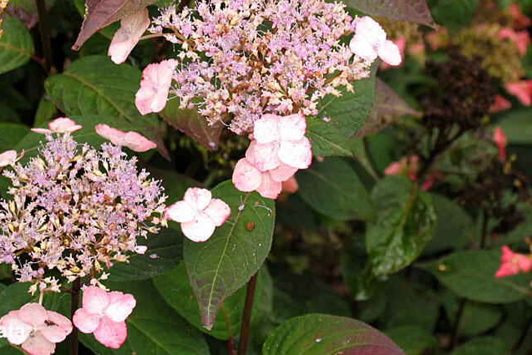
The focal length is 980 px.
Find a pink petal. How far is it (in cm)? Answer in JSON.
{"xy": [128, 35], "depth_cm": 39.7}
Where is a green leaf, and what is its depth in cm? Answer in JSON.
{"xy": [229, 249], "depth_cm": 35.9}
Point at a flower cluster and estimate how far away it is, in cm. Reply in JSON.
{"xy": [261, 50], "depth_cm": 36.5}
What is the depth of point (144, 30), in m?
0.395
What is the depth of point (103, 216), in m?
0.354
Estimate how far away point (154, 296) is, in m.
0.423
